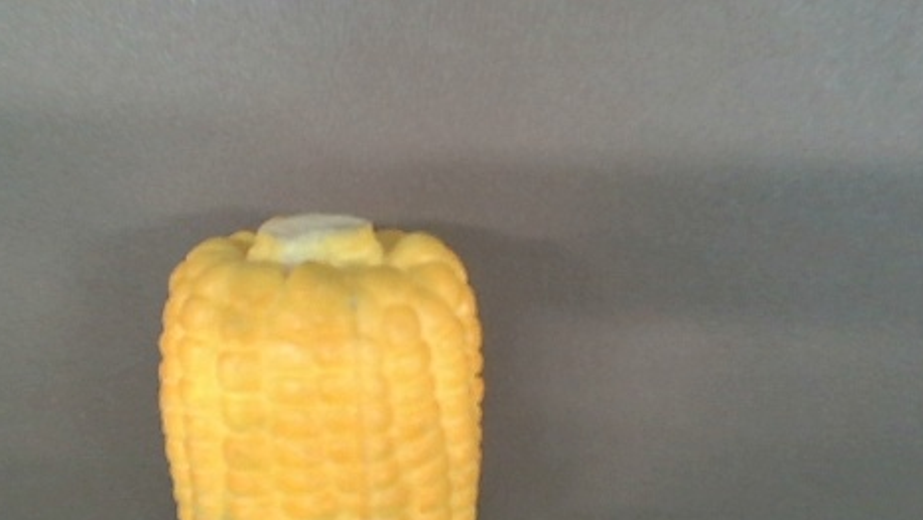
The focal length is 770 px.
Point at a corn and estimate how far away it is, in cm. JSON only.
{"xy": [320, 344], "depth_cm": 11.2}
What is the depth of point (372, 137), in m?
0.147
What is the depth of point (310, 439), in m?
0.113
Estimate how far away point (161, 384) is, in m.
0.121
